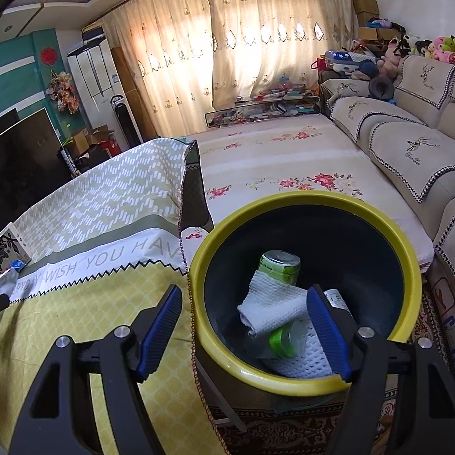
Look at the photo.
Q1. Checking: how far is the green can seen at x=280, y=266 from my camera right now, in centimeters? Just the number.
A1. 27.0

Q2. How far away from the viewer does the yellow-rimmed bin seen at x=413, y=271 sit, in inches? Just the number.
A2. 6.2

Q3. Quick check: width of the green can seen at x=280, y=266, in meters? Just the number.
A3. 0.054

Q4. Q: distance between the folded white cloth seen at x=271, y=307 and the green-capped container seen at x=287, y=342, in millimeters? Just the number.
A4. 50

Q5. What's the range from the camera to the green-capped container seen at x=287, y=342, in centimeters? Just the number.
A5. 23.7

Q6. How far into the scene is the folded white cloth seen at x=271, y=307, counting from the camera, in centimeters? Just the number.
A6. 26.2

